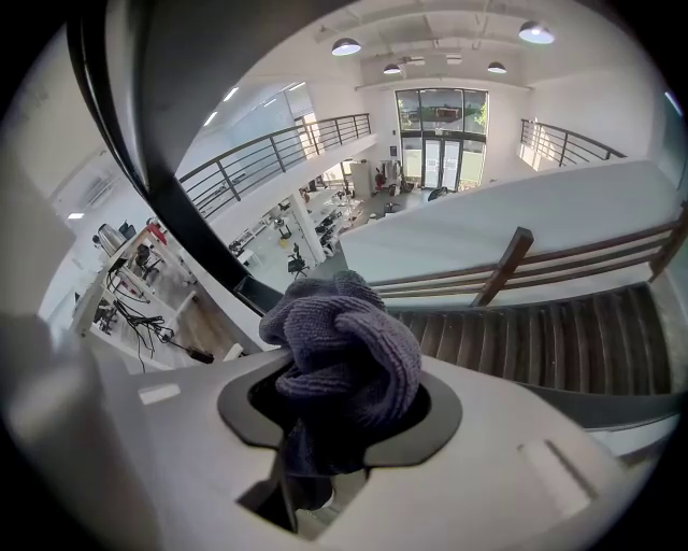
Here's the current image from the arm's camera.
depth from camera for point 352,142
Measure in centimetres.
386.1
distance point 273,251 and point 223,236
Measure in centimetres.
358.5
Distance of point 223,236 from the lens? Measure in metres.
2.091
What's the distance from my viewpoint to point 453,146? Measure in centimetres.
398.7
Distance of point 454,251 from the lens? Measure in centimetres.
131.9
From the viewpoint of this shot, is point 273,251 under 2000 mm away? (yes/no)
no
